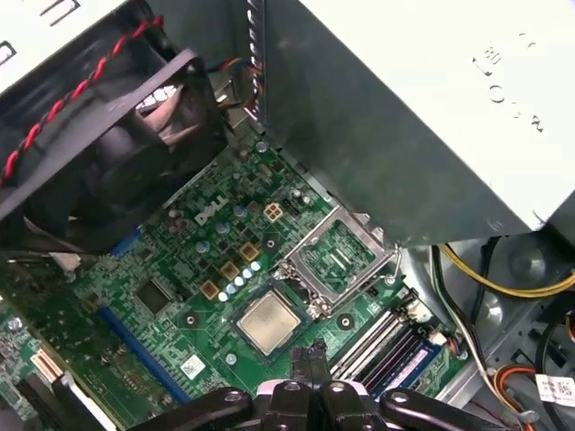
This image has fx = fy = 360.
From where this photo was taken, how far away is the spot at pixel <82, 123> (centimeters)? 11.2 centimeters
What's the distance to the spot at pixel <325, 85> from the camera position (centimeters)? 15.5 centimeters
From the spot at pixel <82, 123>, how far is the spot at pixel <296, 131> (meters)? 0.135 meters
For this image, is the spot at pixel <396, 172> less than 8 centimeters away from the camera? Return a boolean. false
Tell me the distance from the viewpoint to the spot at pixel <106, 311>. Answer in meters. 0.234 meters
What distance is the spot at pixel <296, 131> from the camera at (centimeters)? 22.5 centimeters
